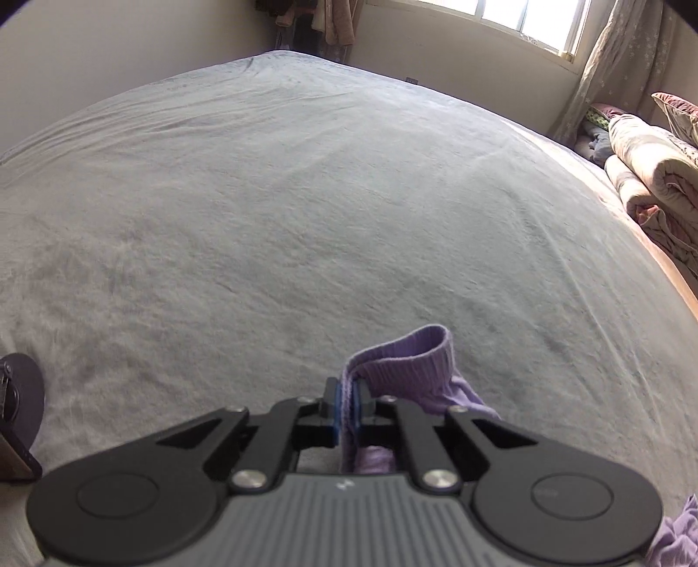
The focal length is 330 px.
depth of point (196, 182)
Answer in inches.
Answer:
About 12.8 in
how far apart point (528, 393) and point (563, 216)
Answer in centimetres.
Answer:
About 40.1 cm
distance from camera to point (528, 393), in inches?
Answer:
About 8.5 in
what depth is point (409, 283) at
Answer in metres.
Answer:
About 0.270 m
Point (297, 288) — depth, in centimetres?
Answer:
About 24.6 cm
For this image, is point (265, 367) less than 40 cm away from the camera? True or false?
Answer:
True
